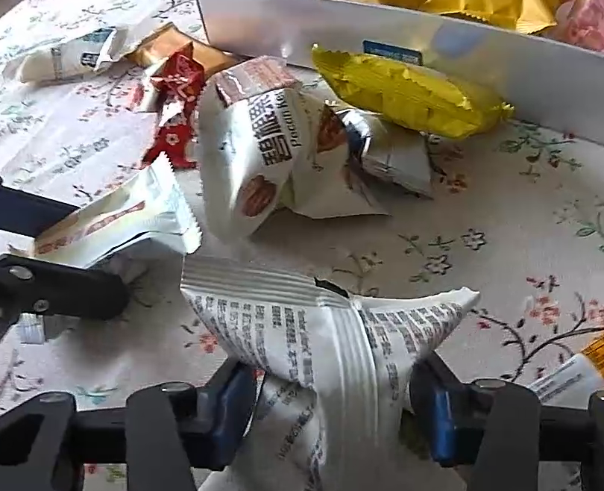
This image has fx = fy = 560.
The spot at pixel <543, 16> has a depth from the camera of 0.232m.
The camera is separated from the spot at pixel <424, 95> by 0.180m.
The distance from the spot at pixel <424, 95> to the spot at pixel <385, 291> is 0.069m.
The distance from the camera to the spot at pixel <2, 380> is 0.193m.
